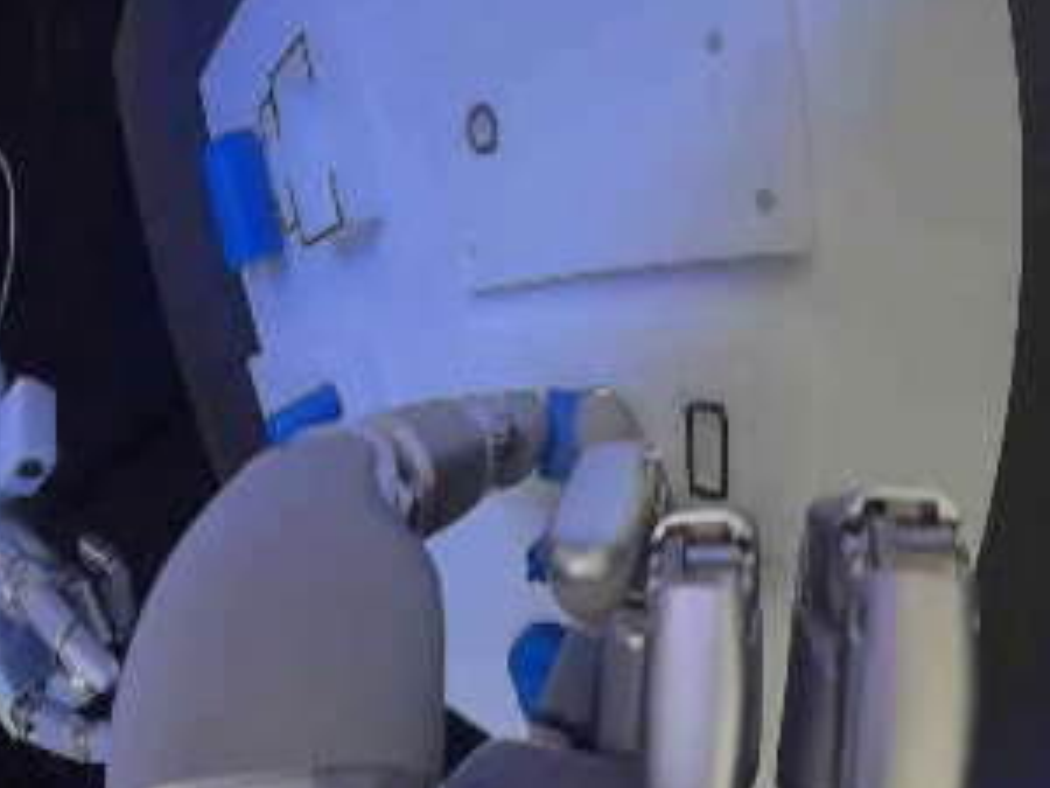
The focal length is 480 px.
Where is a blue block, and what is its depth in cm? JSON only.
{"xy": [239, 180], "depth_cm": 20.4}
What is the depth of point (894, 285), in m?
0.083
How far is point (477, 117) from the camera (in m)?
0.130
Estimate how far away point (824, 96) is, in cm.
7.7
